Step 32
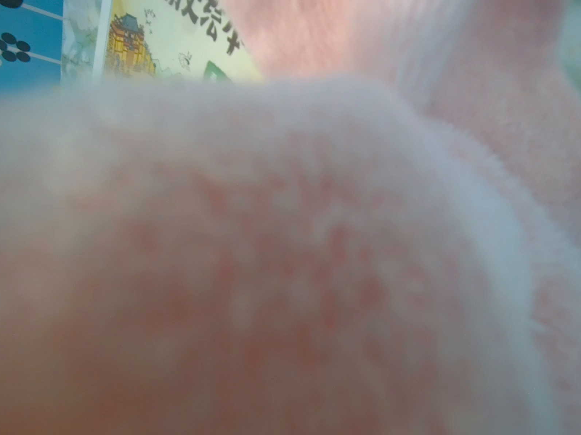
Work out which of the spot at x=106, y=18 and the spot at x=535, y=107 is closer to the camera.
The spot at x=535, y=107, it seems.
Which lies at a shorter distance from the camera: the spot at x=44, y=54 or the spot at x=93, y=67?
It's the spot at x=93, y=67.
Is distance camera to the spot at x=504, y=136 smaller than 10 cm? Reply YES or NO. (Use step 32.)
YES
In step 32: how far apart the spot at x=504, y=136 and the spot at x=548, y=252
My estimate is 3.4 cm.
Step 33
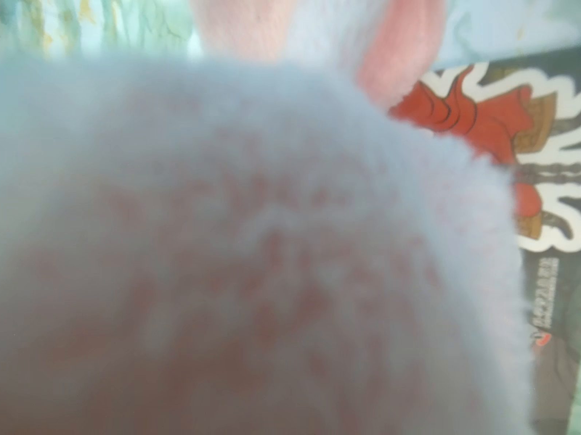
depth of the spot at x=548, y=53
About 7.6 cm.
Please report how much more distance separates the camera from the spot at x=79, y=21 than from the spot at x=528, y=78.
The spot at x=79, y=21 is farther by 11.8 cm.
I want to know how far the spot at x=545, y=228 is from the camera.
I'd say 8.6 cm.
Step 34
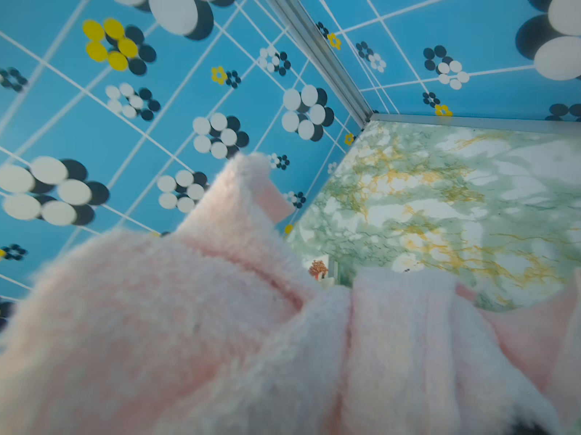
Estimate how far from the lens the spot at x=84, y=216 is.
Close to 48.7 cm.
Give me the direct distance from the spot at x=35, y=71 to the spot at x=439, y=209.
That's roughly 65.5 cm.
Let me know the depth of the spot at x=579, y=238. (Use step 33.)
Close to 8.1 cm.
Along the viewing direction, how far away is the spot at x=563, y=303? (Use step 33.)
8.7 cm, roughly.
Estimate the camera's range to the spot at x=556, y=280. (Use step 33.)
Approximately 8.7 cm.
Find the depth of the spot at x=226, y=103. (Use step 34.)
Maybe 51.6 cm.
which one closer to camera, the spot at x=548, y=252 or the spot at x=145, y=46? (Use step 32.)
The spot at x=548, y=252.
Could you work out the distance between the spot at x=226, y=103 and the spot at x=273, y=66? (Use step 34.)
About 12.8 cm, straight-line.
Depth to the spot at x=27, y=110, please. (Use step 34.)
About 41.8 cm from the camera.
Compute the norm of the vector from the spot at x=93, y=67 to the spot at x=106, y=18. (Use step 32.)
approx 4.6 cm
